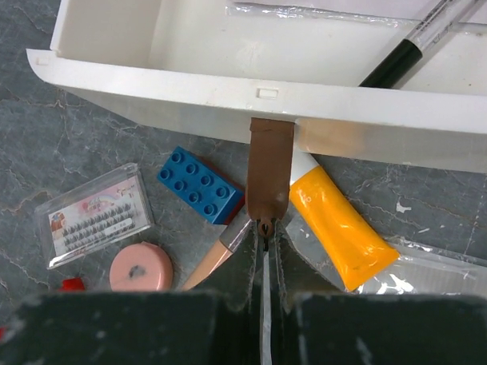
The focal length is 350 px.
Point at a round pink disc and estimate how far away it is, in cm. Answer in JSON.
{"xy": [141, 272], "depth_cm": 29.3}
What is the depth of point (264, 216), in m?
0.148
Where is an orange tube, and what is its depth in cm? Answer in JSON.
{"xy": [361, 253], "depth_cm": 25.4}
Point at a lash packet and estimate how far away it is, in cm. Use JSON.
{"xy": [99, 213], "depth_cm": 33.0}
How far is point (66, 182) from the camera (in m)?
0.347
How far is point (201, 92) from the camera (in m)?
0.151
